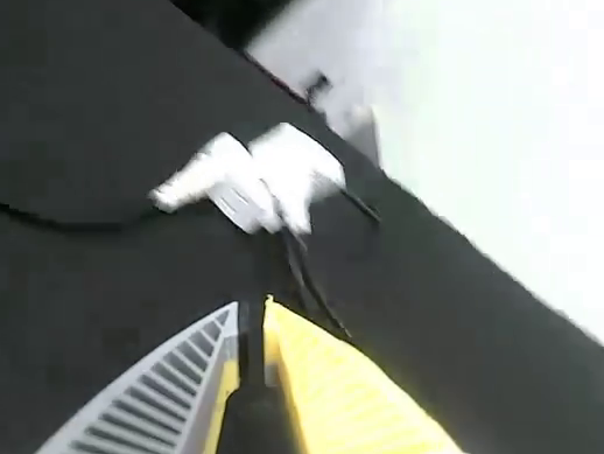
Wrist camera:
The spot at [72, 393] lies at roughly 7.8 in from the camera.
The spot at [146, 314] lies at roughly 9.5 in from the camera.
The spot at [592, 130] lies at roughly 34.3 in from the camera.
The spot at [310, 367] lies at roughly 4.4 in from the camera.
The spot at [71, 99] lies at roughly 10.8 in from the camera.
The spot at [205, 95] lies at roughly 14.3 in from the camera.
